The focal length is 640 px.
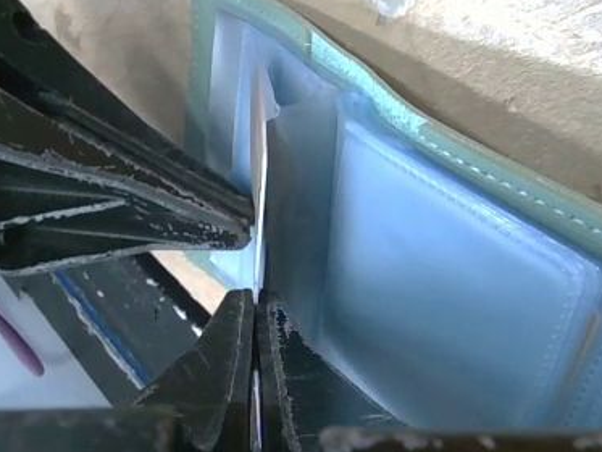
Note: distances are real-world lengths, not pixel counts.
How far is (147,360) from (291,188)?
0.553 feet

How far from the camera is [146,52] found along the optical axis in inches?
8.49

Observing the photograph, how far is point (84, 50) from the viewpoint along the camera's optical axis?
0.246 m

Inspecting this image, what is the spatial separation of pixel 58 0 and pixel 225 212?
5.33 inches

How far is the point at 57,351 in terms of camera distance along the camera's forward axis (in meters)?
0.376

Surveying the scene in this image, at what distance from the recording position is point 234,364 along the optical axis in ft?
0.316

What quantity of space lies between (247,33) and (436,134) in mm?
65

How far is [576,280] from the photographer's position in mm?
123

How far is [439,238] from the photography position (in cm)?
14.3

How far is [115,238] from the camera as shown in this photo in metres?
0.189

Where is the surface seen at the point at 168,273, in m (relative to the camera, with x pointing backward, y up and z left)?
(-0.259, -0.020, 0.054)

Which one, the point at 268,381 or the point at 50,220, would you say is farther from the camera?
the point at 50,220

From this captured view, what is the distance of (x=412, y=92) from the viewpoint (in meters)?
0.144

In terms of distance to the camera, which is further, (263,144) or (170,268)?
(170,268)

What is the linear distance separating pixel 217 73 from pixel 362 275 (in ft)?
0.247

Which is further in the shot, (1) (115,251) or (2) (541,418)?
(1) (115,251)

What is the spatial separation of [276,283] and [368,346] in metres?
0.030

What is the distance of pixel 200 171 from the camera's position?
17.6 centimetres

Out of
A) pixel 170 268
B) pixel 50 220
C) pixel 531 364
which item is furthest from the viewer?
pixel 170 268

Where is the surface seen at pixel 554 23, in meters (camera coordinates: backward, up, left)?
(-0.118, 0.037, -0.046)

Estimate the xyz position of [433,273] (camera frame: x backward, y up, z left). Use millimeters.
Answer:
(-147, -11, -30)

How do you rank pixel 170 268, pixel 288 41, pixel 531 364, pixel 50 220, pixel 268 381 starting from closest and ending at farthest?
1. pixel 268 381
2. pixel 531 364
3. pixel 288 41
4. pixel 50 220
5. pixel 170 268

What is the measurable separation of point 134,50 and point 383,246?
12.2cm
